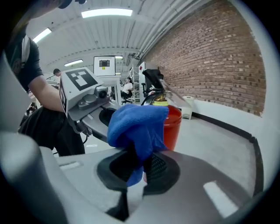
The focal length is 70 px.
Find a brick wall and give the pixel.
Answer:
[214,57]

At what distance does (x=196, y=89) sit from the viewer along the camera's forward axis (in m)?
1.07

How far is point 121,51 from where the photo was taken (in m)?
2.52

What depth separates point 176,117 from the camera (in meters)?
0.15

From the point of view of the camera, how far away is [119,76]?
3.180 ft

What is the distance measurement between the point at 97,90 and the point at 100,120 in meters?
0.06

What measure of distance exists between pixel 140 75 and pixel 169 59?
113.2 cm

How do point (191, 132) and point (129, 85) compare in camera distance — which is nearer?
point (191, 132)

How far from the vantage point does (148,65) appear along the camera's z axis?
1935 millimetres

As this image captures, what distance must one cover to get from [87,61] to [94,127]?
5.29 m

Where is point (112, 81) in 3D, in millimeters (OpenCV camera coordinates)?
(-509, -550, 1091)

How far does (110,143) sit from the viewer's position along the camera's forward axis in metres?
0.08

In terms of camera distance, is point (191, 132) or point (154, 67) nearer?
point (191, 132)

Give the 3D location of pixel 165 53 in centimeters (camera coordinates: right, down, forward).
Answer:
(79.5, -182.0, 159.4)

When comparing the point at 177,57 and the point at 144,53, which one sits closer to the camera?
the point at 177,57

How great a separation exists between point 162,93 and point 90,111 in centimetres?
17.0

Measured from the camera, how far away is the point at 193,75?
3.486ft

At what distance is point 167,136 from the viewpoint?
15.0 centimetres
